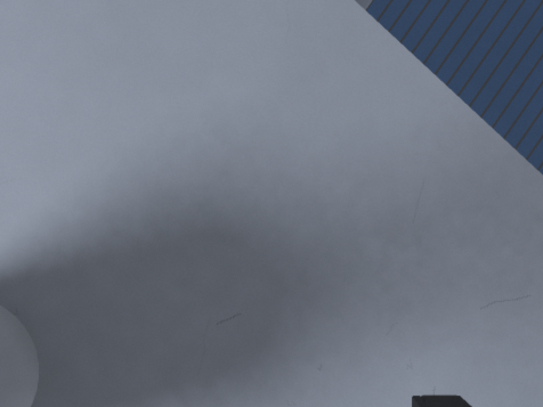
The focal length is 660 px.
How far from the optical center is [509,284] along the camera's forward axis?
0.238 m

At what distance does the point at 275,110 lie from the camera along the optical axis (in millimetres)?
233

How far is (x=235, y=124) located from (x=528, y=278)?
118 mm

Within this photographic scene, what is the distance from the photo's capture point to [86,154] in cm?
22.6

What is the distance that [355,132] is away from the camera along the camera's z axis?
0.235 metres

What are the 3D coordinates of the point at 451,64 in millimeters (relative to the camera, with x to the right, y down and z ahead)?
(248, -192, 931)

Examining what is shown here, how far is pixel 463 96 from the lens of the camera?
3.054 ft

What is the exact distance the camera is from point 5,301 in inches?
8.74

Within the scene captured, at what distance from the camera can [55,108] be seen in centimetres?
22.6

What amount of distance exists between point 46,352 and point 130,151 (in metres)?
0.076

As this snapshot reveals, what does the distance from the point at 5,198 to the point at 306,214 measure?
105 mm

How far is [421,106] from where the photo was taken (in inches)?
9.35

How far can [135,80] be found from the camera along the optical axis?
0.229 metres

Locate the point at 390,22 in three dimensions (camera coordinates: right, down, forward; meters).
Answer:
(0.164, -0.250, 0.925)

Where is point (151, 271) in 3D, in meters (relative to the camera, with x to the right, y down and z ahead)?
(-0.042, 0.024, 0.227)
